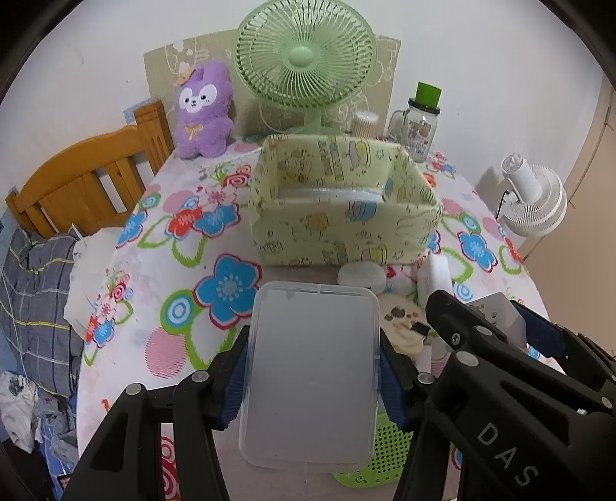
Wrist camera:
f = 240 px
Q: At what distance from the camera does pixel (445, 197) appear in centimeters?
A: 39.4 centimetres
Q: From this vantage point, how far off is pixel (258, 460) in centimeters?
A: 7.0 centimetres
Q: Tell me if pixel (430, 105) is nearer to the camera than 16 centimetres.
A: no
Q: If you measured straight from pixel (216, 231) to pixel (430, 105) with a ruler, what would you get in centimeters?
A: 47.4 centimetres
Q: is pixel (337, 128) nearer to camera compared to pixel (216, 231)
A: no
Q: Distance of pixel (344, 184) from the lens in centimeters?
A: 34.5 centimetres
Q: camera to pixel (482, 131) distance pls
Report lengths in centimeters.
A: 51.1 centimetres
